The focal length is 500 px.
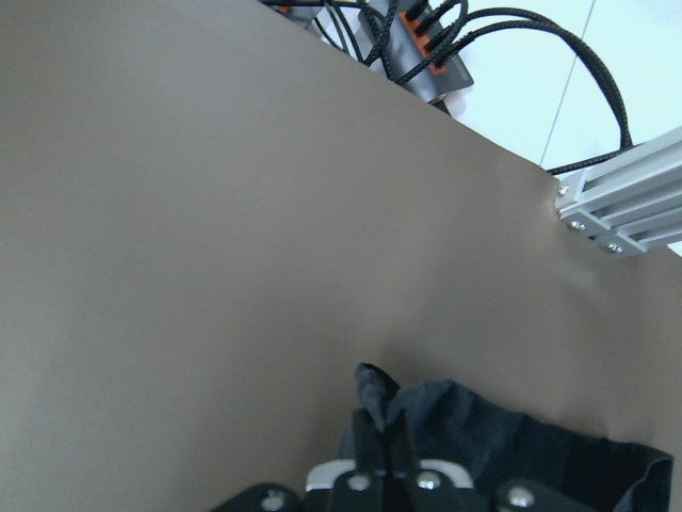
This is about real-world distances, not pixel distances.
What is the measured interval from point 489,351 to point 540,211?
0.102 meters

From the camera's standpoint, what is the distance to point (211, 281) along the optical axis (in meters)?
0.234

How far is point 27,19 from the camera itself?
242mm

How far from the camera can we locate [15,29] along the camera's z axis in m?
0.240

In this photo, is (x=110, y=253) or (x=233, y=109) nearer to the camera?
(x=110, y=253)

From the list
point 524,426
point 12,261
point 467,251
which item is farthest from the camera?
point 467,251

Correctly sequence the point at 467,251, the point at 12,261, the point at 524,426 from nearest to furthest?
the point at 12,261
the point at 524,426
the point at 467,251

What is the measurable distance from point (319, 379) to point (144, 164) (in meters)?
0.134

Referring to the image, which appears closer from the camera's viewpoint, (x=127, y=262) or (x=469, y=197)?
(x=127, y=262)

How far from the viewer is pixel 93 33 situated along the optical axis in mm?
252

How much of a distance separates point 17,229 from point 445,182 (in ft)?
0.729

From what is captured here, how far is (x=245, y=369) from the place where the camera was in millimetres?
226

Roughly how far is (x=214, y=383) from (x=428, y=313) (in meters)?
0.117

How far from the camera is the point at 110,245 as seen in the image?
8.87 inches

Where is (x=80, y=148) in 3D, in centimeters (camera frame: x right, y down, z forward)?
(-12.3, -5.2, 23.4)

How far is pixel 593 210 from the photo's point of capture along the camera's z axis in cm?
29.7

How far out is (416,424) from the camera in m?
0.209

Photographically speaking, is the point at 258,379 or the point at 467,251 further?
the point at 467,251

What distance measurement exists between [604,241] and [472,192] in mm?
93

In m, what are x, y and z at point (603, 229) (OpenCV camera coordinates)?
(0.161, -0.018, 0.304)

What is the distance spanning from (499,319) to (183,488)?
0.183 m

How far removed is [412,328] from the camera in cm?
26.1

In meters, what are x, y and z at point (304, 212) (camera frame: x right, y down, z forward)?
(-0.020, -0.024, 0.261)
